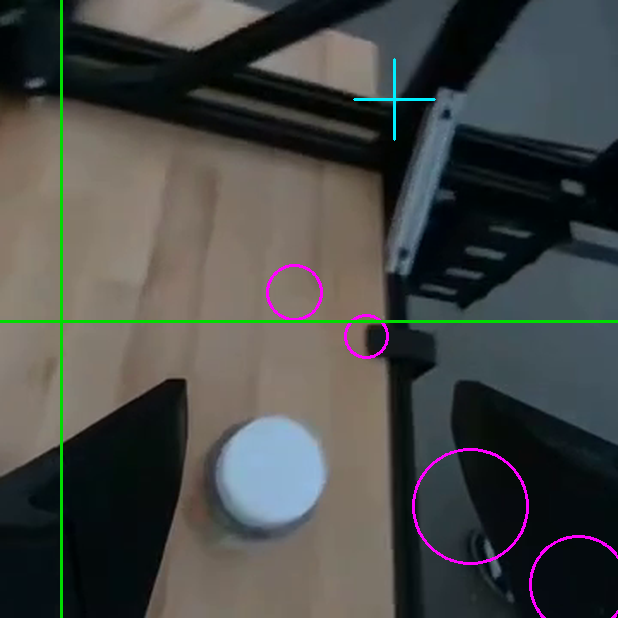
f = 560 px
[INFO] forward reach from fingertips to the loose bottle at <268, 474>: 12.6 centimeters
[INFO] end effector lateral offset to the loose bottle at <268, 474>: 1.5 centimeters to the left
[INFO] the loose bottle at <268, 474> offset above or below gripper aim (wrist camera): 10.6 centimeters down
